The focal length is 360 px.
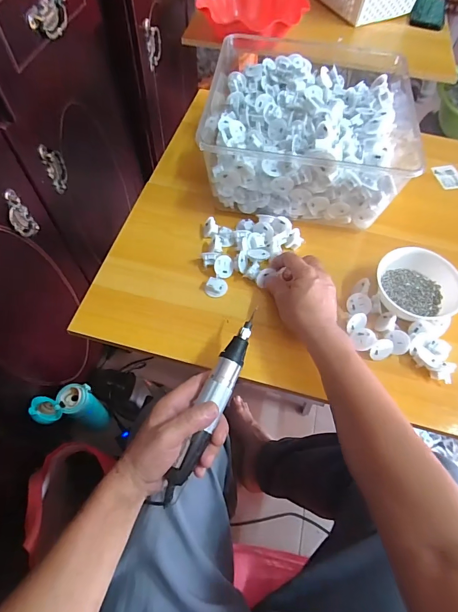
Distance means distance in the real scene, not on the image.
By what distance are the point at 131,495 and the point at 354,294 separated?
37.5 cm

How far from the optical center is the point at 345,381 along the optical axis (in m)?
0.382

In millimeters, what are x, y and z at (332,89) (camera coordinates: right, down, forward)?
(173, -360, 607)

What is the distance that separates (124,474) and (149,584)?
0.137 m

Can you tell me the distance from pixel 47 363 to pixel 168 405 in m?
0.441

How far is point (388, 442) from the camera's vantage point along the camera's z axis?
0.343m

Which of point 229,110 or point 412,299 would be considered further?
point 229,110

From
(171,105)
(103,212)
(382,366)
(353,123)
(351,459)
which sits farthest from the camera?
(171,105)

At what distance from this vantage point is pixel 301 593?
46.5cm

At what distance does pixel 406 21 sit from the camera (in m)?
0.824

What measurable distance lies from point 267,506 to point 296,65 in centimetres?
86.8

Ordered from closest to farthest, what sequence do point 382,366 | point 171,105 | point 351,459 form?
point 351,459
point 382,366
point 171,105

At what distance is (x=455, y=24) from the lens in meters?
1.221

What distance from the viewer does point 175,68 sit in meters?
0.865

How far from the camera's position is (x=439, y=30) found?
78.0 cm

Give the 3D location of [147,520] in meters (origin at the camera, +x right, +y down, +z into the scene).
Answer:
(-0.092, 0.240, 0.410)

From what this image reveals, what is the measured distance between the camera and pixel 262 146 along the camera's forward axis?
0.547 meters

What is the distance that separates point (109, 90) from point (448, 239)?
0.664 metres

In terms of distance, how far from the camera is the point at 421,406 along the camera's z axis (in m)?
0.477

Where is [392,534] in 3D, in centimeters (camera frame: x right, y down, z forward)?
(14.1, 19.6, 31.3)

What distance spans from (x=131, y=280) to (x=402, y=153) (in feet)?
1.475

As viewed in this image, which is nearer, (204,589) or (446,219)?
(204,589)

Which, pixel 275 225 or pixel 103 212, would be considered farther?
pixel 103 212
